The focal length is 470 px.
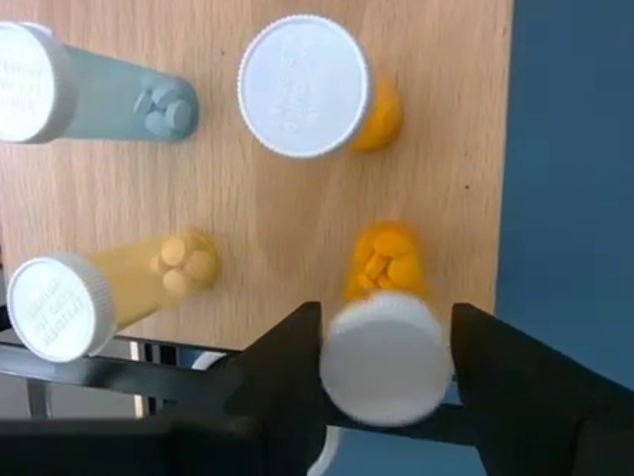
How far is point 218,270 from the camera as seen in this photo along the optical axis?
172mm

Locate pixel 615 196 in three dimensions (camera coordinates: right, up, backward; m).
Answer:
(0.172, 0.024, -0.257)

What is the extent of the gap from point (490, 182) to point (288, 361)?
94 mm

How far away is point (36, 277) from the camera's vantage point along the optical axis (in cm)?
11.6

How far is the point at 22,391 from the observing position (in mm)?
1712

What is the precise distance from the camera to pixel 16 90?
0.352 ft

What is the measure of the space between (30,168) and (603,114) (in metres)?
0.284

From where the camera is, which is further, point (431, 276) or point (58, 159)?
point (58, 159)

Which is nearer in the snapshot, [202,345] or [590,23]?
[202,345]

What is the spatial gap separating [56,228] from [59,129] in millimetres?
93

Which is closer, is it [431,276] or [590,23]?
[431,276]

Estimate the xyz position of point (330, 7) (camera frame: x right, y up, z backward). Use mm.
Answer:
(4, 71, -145)

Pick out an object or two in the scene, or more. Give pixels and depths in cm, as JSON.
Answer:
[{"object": "orange bottle", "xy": [385, 331], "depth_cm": 9.2}]

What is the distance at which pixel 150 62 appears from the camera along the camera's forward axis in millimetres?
167

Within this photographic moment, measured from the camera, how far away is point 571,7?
24.8 cm

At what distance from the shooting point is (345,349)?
94 mm

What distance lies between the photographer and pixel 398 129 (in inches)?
5.49

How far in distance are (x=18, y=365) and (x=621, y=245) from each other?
298 mm
